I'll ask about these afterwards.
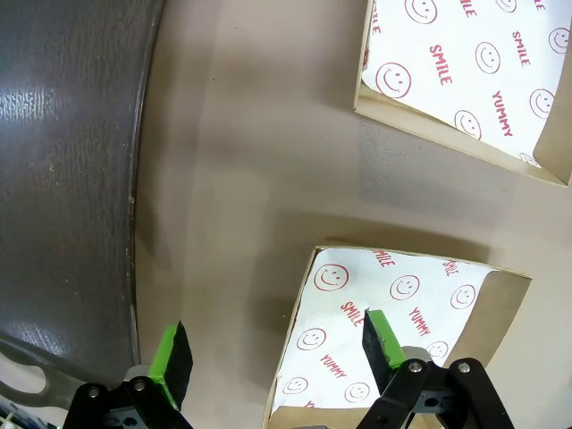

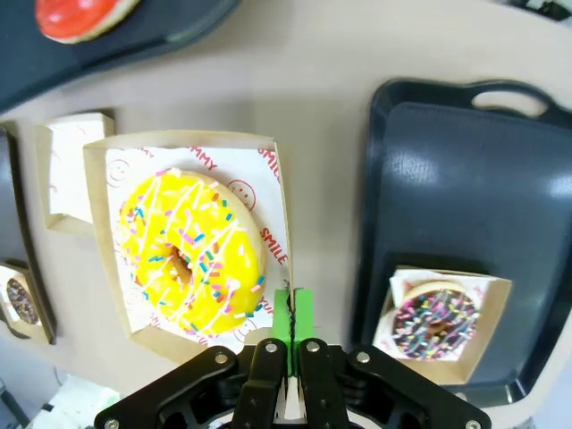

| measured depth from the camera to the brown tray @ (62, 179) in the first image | 0.147 metres |
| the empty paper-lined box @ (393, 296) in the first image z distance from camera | 0.173 metres |
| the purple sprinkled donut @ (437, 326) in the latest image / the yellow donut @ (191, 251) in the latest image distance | 0.251 metres |
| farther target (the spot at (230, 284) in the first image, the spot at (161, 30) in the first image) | the spot at (230, 284) in the first image |
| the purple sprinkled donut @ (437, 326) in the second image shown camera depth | 0.285 metres |
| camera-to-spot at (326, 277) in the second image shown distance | 0.339 metres |
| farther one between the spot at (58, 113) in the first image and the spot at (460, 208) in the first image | the spot at (460, 208) in the first image |
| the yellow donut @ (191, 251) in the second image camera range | 0.149 metres |
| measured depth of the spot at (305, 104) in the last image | 0.287 metres |
